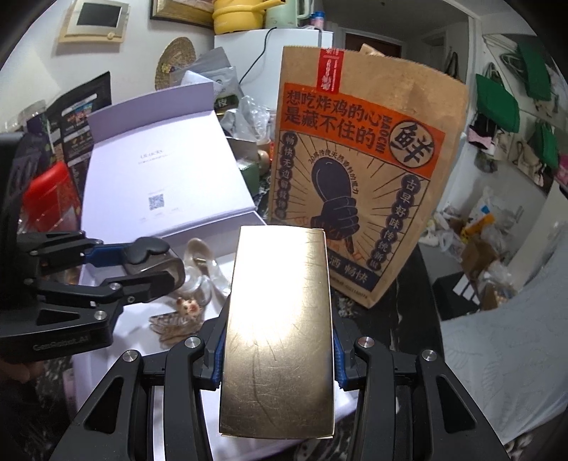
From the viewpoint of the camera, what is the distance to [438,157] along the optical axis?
11.1cm

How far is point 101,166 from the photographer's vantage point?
22.5 centimetres

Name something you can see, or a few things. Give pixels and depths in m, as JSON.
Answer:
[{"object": "gold case", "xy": [280, 326], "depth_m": 0.085}]

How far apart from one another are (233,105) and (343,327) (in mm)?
567

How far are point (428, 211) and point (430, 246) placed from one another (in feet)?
5.398

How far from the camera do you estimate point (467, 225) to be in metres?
1.326

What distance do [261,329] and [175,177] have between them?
9.10 inches

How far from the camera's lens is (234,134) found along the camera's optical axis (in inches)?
14.77

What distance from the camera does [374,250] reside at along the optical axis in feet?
0.597

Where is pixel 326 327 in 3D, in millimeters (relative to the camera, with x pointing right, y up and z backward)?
(19, -35, -84)

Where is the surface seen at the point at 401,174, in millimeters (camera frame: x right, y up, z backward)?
(89, 49, -137)

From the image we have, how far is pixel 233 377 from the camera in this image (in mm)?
71

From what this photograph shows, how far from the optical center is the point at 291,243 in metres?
0.107

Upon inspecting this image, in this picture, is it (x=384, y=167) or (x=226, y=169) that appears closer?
(x=384, y=167)

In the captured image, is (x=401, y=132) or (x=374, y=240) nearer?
(x=401, y=132)

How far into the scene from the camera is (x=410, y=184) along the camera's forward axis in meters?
0.135

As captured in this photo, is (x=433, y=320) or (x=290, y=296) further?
(x=433, y=320)

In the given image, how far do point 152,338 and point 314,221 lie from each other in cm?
20.5
